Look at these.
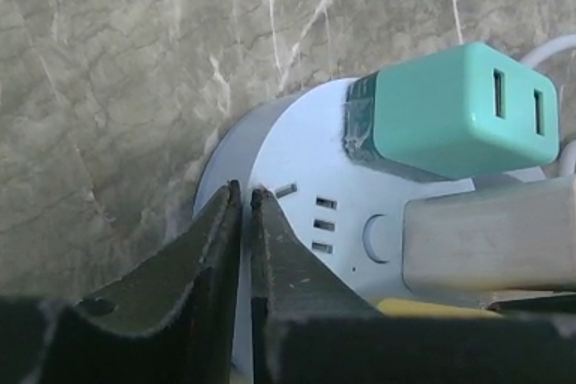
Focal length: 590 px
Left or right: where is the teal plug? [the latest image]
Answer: right
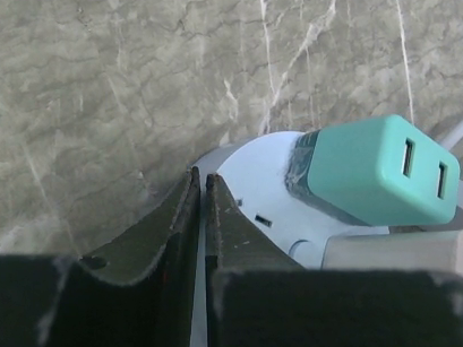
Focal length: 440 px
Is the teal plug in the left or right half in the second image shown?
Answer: right
